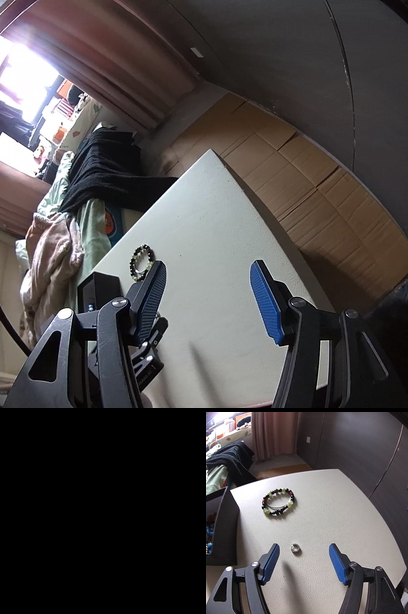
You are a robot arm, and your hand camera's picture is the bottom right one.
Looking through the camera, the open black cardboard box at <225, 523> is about 9.5 cm away.
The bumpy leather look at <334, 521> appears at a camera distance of 16.2 cm.
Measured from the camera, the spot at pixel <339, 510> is 17.6 cm away.
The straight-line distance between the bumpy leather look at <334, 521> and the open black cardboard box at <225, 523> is 17.3 cm.
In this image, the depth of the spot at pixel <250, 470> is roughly 104.5 cm.
